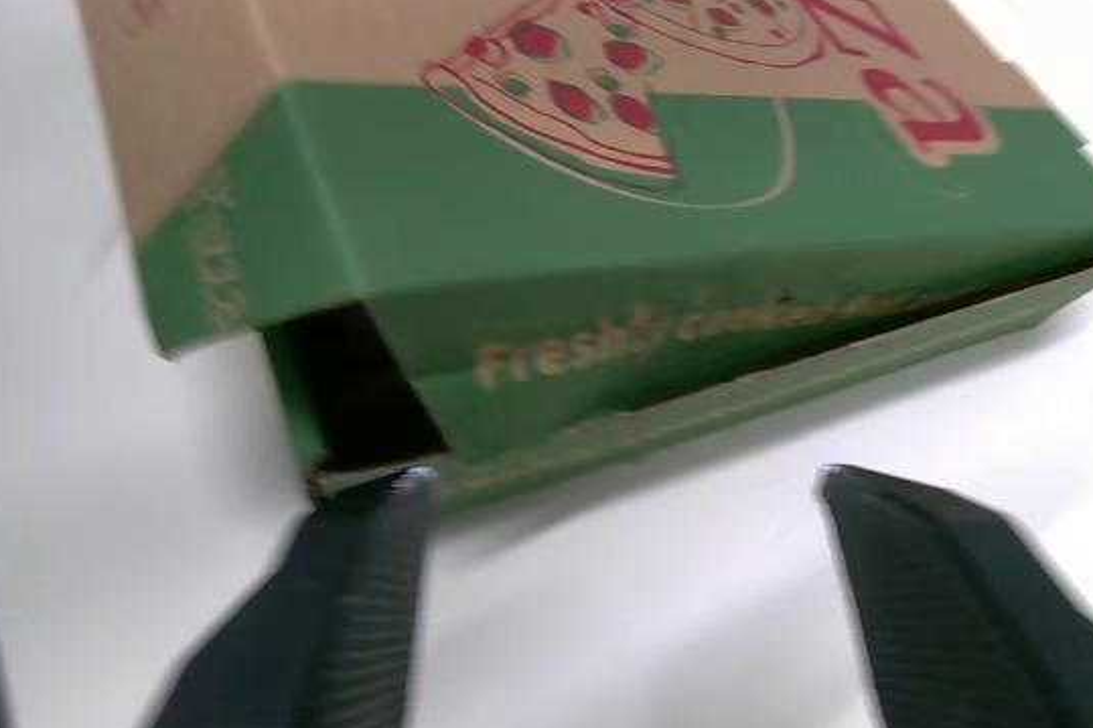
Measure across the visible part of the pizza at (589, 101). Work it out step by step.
Real size ≈ 4.6 cm
Edge pixels: (494, 25), (674, 169)
Apparent size = sqrt((674 - 494)^2 + (169 - 25)^2) = 231 px
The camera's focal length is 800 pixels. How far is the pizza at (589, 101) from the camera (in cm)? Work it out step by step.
Distance = focal length * real size / apparent size = 800 * 4.6 / 231 = 15.9 cm
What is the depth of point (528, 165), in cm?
13.7
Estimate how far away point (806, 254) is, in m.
0.154
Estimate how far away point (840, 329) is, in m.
0.184
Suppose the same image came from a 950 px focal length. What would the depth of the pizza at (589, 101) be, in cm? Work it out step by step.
Distance = focal length * real size / apparent size = 950 * 4.6 / 231 = 18.9 cm
